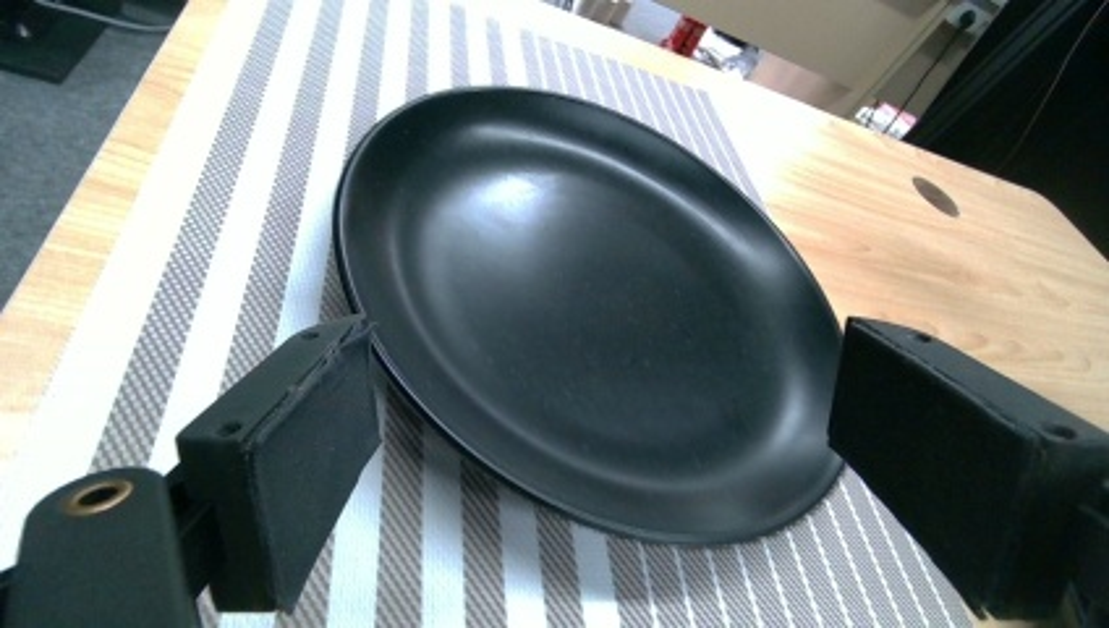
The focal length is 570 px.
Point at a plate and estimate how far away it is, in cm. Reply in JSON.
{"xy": [589, 296], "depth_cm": 23.2}
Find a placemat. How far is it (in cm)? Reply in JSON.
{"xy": [448, 556], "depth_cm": 15.3}
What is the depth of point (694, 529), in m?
0.161
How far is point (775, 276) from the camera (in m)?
0.264
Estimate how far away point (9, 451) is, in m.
0.129
